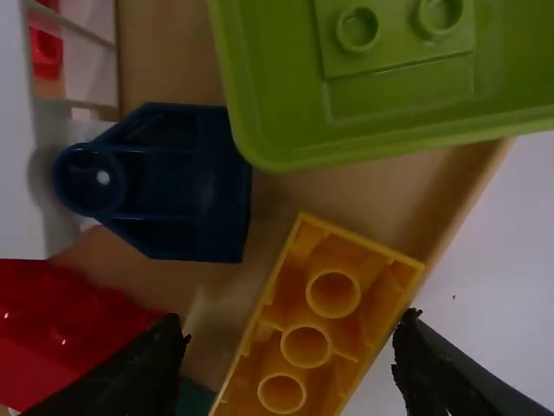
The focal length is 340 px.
Is the gap between the fingertips and the yellow block @ (x=307, y=342) smaller than 2 centimeters? Answer: Yes
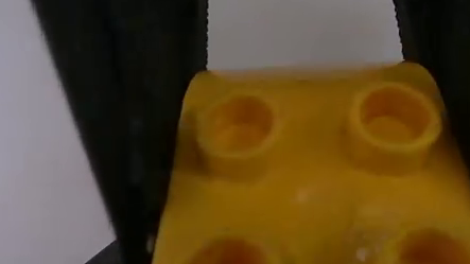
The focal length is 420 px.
Is the gap between the fingertips and the yellow studded brick @ (x=312, y=197) smaller than 3 centimeters? Answer: No
